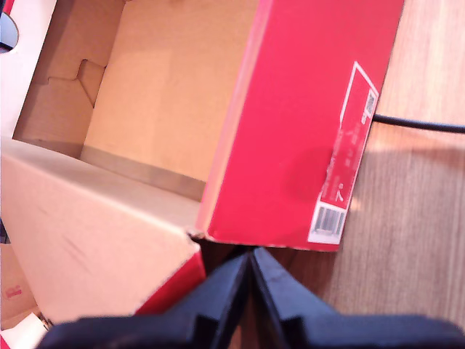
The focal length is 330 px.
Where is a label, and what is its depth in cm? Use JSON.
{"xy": [348, 156], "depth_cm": 17.0}
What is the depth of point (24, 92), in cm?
33.2
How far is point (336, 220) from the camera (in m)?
0.176
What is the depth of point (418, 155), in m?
0.176
